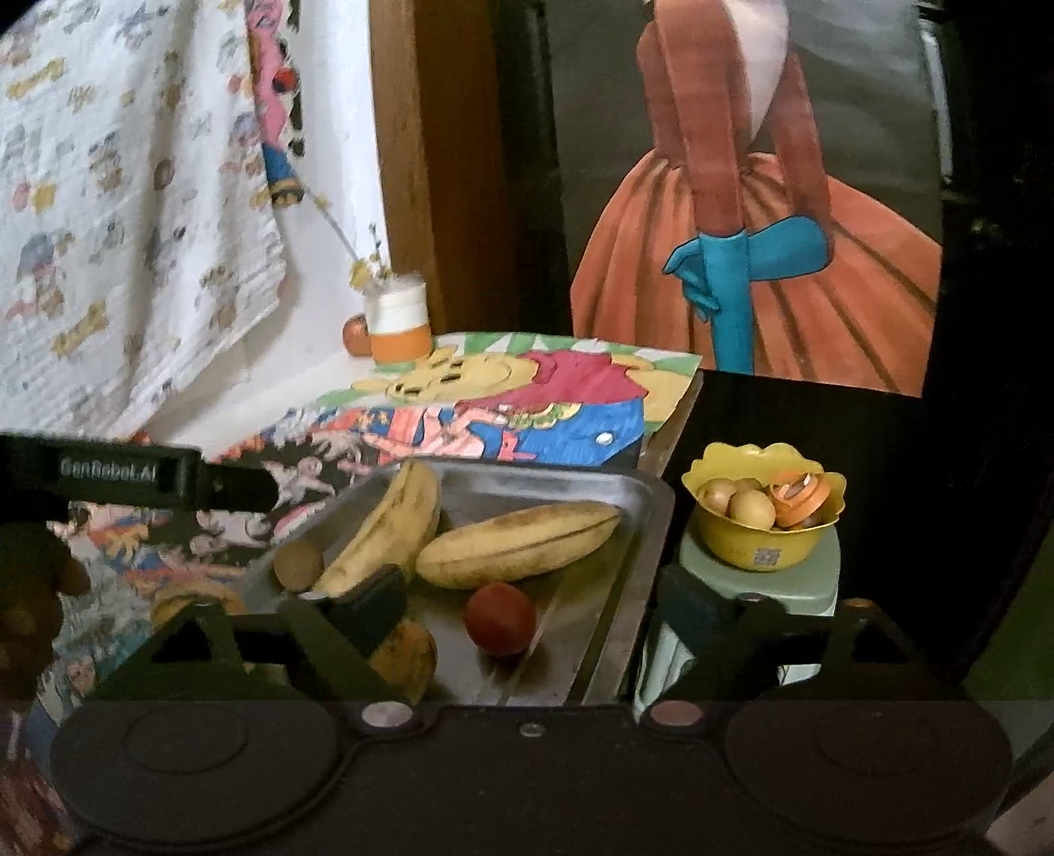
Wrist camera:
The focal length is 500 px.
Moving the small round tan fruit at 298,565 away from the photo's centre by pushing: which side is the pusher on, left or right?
right
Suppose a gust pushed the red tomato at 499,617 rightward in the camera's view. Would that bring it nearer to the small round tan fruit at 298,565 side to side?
no
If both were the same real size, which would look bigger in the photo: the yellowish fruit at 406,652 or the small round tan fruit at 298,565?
the yellowish fruit
